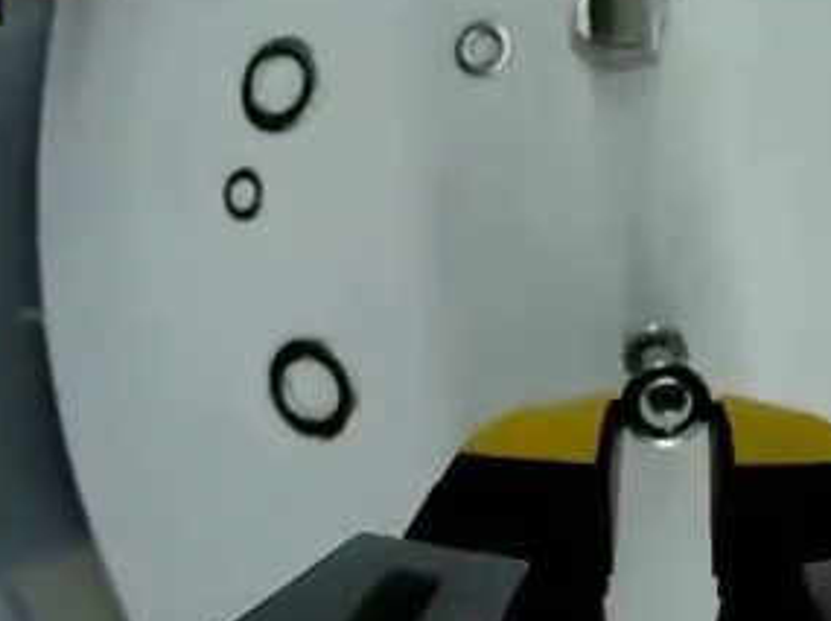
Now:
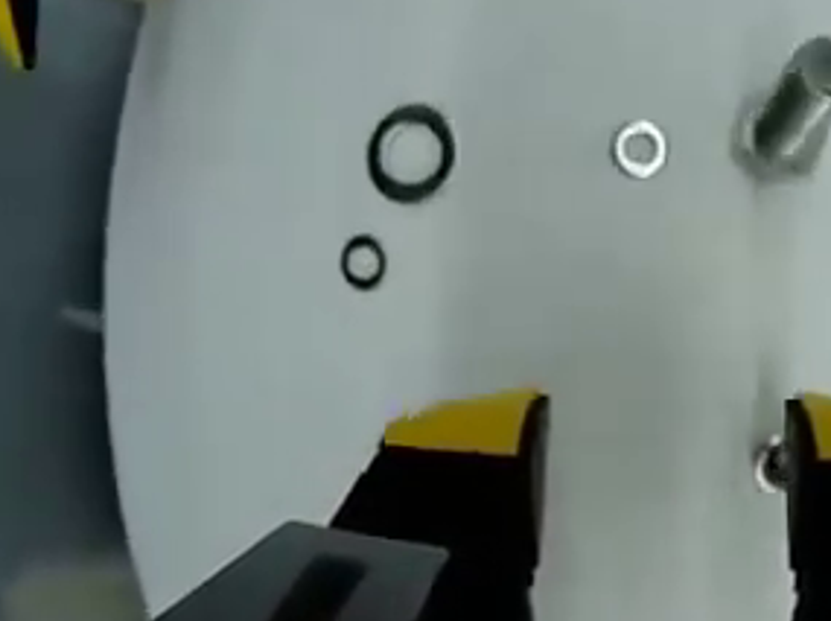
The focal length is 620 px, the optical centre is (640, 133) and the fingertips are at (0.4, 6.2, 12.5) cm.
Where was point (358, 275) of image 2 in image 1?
[239, 207]
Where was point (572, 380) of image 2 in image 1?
[441, 290]
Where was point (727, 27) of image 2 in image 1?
out of view
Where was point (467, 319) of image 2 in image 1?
[340, 239]
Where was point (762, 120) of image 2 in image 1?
[592, 4]
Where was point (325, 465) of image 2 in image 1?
[231, 403]
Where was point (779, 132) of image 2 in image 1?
[613, 15]
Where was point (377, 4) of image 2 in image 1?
out of view
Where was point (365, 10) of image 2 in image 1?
out of view
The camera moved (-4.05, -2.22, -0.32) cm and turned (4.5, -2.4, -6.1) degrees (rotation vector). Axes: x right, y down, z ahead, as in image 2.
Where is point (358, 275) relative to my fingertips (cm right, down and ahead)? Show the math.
Same point in image 1: (239, 207)
Lens distortion: too large to triangulate
Estimated depth ≈ 19.7 cm
Right of the camera ≈ -9.9 cm
Down from the camera ≈ 5.0 cm
Offset = (right, down, depth) - fingertips = (-9.9, 5.0, 19.7) - (0.4, 6.2, 12.5) = (-10.3, -1.2, 7.2) cm
Is that point where the fingertips would close? no
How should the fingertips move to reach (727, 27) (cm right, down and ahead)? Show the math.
Same point in image 1: out of view, so can't triangulate
Estimated depth ≈ 22.4 cm
Right of the camera = (x - centre x) · depth / focal length = (727 - 640) · 22.4 / 620 = 3.1 cm
Down from the camera = (y - centre y) · depth / focal length = (27 - 133) · 22.4 / 620 = -3.8 cm
Offset = (right, down, depth) - fingertips = (3.1, -3.8, 22.4) - (0.4, 6.2, 12.5) = (2.7, -10.0, 9.9) cm
Is that point where the fingertips would close? no
